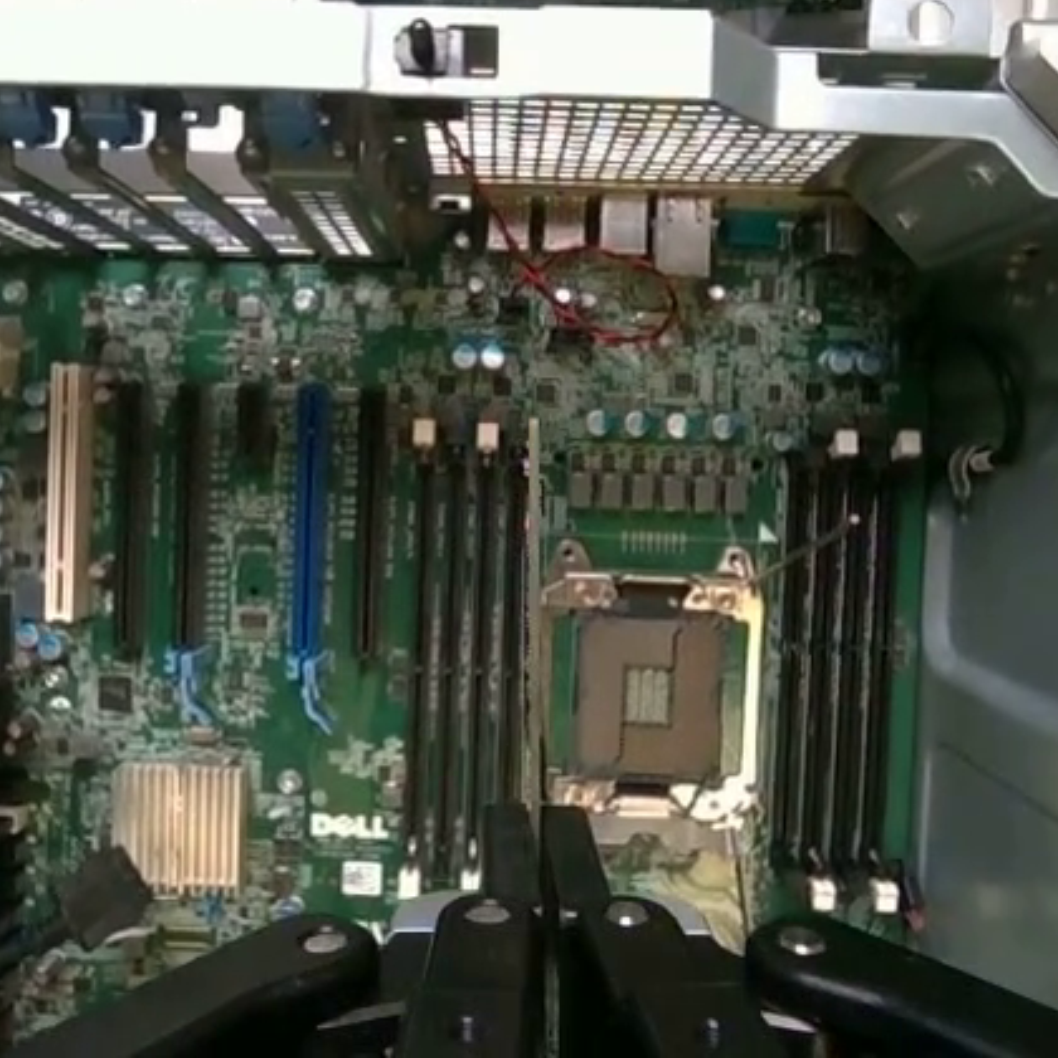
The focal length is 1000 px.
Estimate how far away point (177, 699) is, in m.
0.342
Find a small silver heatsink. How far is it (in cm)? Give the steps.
Position in the image: (175, 824)
Opposite edges: (112, 827), (245, 827)
Span in the image = 245 − 112 = 133 px
Real span ≈ 4.5 cm
Depth = focal length × real span ÷ span in the image = 1000 × 4.5 ÷ 133 = 33.8 cm
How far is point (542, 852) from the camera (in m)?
0.121
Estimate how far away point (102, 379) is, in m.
0.331
